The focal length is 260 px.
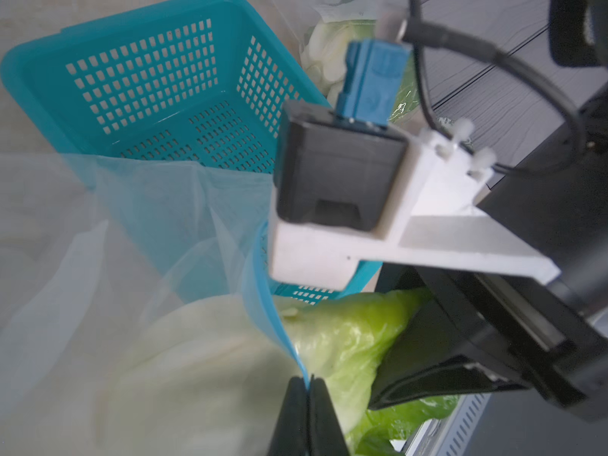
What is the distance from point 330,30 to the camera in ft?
1.282

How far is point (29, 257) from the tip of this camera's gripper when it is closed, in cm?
31.4

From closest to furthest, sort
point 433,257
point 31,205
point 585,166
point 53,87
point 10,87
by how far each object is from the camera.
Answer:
point 433,257, point 585,166, point 10,87, point 53,87, point 31,205

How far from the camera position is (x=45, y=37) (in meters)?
0.218

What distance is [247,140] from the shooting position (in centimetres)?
37.2

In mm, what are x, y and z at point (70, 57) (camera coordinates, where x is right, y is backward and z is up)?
(-207, -231, 141)

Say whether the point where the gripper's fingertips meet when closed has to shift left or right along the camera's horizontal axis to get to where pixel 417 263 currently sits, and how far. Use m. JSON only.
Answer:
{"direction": "right", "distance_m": 0.031}

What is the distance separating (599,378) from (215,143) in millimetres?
380

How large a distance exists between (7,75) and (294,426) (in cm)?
30.8

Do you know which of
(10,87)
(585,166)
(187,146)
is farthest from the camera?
(187,146)

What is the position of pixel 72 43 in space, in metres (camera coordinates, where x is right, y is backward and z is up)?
(-0.202, -0.227, 0.149)

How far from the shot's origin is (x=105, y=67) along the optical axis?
25.5cm

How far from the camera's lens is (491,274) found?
3.41 inches

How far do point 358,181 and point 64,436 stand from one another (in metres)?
0.337

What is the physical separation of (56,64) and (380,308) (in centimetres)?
32.0

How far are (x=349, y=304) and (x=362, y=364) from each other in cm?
2.4

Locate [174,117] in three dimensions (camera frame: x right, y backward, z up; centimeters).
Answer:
(-17.2, -34.3, 13.7)

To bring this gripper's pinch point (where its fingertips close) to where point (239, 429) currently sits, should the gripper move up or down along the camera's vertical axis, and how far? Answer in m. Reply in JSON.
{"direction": "down", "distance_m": 0.021}

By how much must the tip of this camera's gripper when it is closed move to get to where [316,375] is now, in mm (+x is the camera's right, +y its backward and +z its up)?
(6, -6, 0)

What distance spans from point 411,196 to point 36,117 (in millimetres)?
281

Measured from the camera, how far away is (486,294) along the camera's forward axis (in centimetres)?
8.7

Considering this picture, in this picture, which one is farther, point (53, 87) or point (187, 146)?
point (187, 146)

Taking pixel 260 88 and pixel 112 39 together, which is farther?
pixel 260 88

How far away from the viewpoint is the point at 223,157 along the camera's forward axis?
0.350 meters

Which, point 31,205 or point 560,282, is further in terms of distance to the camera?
point 31,205

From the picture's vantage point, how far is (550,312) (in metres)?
0.073

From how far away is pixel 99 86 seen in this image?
0.261 meters
